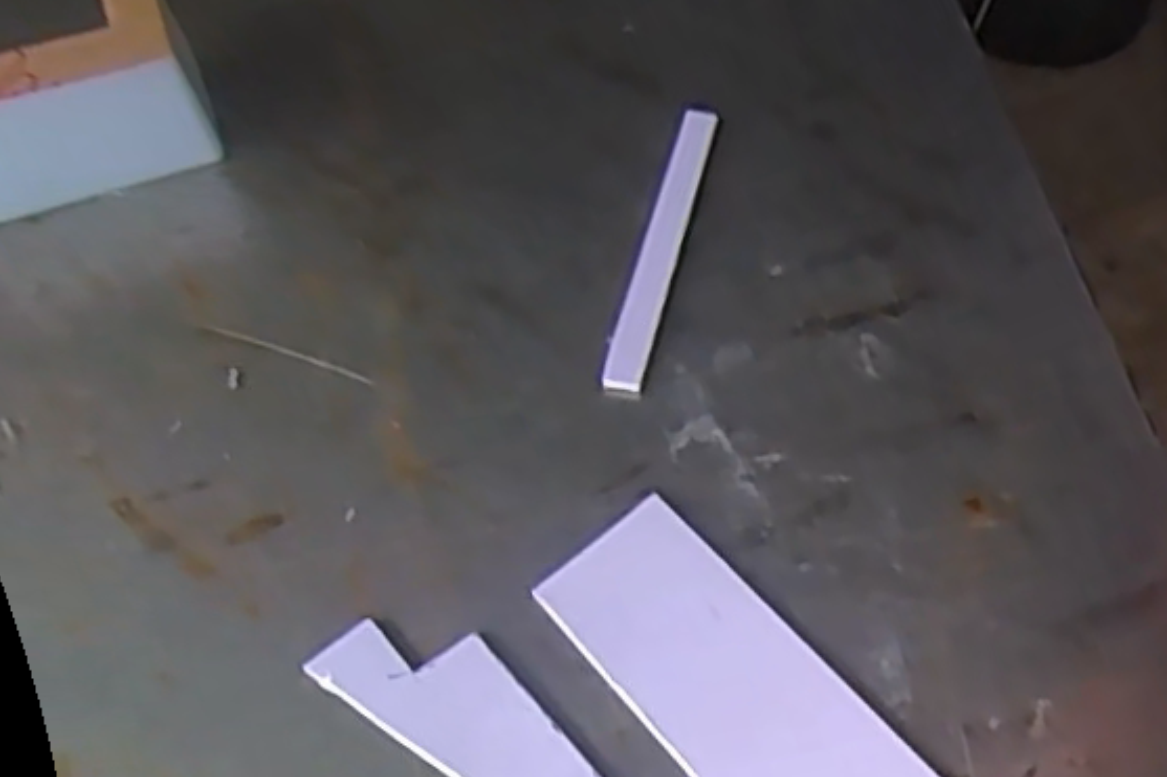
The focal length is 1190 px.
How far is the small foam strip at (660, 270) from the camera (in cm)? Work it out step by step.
Edge pixels: (701, 108), (617, 394)
Actual size ≈ 9.1 cm
Size in the image = √((701 − 617)² + (394 − 108)²) = 298 px
Depth = focal length × actual size ÷ size in the image = 1190 × 9.1 ÷ 298 = 36.3 cm
